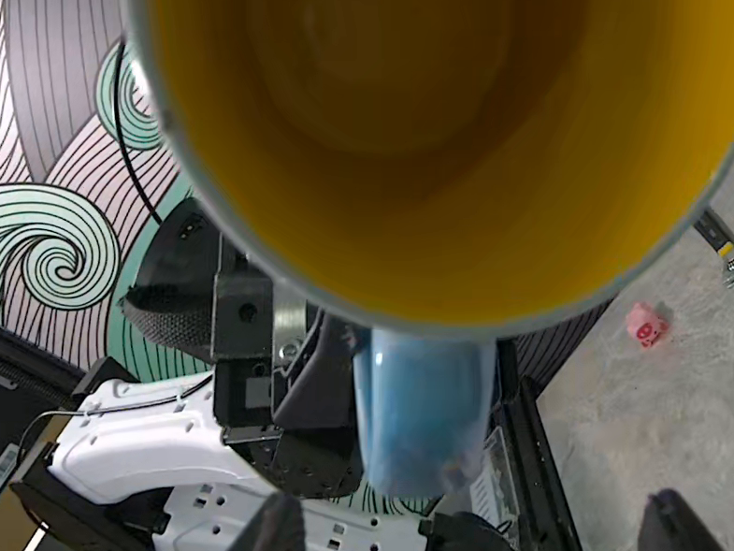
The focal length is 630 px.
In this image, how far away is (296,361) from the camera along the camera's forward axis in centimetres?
21.5

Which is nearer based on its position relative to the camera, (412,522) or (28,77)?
(412,522)

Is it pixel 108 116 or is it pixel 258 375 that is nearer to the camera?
pixel 258 375

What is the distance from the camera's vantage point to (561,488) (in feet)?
2.144

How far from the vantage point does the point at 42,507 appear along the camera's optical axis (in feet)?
1.652

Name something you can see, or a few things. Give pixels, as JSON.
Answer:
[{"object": "blue handle", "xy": [420, 418]}]

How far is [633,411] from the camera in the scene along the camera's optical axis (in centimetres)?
59.9

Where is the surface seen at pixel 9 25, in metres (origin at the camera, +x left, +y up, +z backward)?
(0.359, 0.244, -0.680)

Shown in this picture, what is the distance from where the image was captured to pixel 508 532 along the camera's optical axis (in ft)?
2.247

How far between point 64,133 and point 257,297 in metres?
0.586

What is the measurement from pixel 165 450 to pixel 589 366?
0.455 m

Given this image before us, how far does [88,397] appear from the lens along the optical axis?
0.494 meters

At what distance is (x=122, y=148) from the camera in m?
0.718

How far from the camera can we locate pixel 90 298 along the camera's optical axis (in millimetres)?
802

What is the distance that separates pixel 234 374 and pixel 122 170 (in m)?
0.573

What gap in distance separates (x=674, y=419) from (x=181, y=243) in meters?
0.451

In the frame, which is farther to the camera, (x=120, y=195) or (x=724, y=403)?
(x=120, y=195)

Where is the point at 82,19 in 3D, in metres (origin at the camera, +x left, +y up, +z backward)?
(0.288, 0.252, -0.673)
